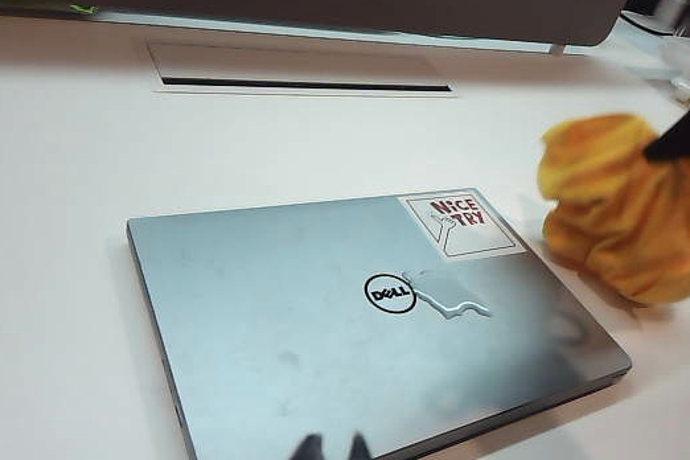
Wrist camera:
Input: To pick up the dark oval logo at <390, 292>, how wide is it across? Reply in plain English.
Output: 3.8 cm wide.
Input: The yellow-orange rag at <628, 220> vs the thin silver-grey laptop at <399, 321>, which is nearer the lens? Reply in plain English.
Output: The nearer one is the thin silver-grey laptop.
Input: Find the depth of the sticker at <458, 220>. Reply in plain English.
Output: About 54.6 cm from the camera.
